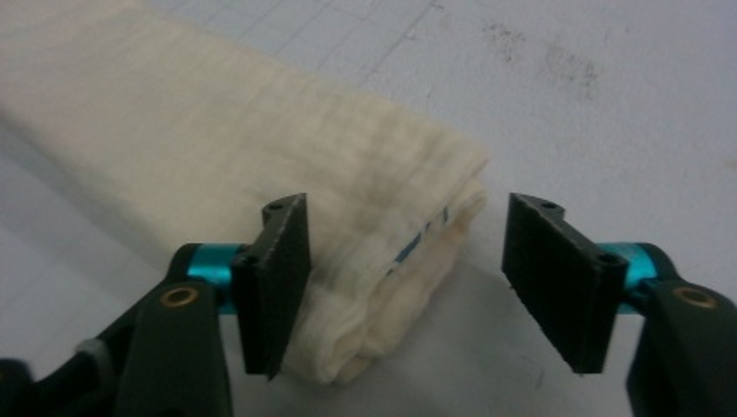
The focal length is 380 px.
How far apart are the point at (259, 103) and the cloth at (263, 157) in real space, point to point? 2.1 centimeters
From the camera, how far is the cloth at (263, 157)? 11.6 centimeters
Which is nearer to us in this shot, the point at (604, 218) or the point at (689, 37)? the point at (604, 218)
